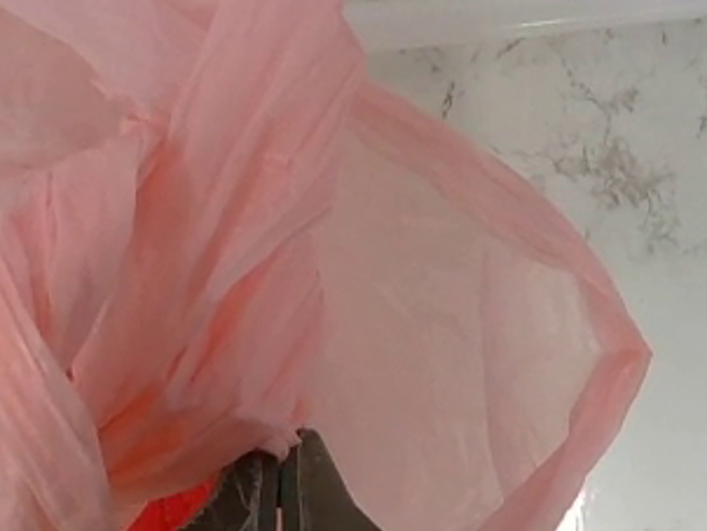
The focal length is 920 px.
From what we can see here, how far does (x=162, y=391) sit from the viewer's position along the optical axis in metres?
0.131

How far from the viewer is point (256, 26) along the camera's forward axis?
5.32 inches

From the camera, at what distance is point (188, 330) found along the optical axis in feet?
0.428

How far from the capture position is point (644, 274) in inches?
13.03

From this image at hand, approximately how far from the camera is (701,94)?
33.5cm

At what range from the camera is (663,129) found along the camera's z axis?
33.5cm

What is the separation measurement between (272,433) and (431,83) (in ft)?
0.769

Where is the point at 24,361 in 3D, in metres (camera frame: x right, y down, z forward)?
(-0.044, 0.013, 0.120)

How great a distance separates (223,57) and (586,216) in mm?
225

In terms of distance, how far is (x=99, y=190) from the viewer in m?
0.128

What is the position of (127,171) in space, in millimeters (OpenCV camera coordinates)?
(-32, -13, 129)

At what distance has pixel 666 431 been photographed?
32.4 centimetres

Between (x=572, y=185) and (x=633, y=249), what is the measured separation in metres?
0.031

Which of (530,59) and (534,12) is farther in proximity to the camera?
(530,59)

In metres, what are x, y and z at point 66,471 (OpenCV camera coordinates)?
(-0.038, 0.027, 0.117)

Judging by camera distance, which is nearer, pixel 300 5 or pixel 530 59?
pixel 300 5

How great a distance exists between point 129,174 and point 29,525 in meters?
0.050

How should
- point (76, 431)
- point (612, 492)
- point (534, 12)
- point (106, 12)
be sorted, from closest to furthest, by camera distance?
point (76, 431) < point (106, 12) < point (534, 12) < point (612, 492)

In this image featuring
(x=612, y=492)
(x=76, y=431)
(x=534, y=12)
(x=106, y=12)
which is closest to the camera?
(x=76, y=431)

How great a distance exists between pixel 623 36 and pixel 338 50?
233mm

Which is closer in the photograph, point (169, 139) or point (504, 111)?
point (169, 139)

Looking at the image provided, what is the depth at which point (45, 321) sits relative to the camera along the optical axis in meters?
0.123

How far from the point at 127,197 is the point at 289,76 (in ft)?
0.096
